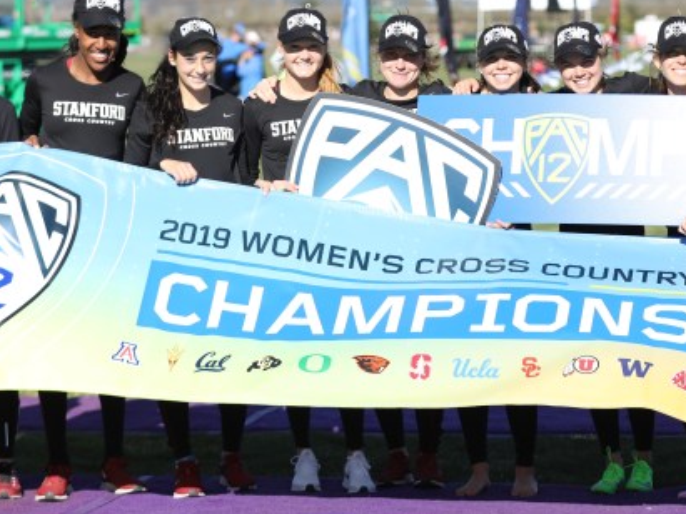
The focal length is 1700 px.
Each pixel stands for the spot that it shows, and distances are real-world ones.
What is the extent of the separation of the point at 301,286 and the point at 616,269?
1.37 m

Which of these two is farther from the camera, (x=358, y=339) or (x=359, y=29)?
(x=359, y=29)

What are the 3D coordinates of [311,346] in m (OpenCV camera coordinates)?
(-0.14, 0.39, 7.41)

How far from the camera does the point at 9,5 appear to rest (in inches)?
1187

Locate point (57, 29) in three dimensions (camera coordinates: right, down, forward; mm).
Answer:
(-4792, -3829, 28676)

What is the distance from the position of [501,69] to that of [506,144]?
41 cm

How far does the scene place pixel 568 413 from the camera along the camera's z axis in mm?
10077

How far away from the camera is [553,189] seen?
772 cm

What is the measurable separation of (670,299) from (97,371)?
252 centimetres

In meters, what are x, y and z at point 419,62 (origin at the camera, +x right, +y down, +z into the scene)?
(0.36, -0.90, 7.85)

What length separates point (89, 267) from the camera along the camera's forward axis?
764 centimetres

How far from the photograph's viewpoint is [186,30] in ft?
25.7

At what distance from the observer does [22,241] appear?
771cm

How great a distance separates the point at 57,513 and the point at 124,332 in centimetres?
92

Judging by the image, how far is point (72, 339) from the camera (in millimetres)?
7611

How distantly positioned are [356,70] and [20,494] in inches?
426

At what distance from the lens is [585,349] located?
23.6 ft

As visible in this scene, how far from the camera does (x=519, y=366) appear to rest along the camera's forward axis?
726cm

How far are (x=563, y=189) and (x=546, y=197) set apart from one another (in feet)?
0.28
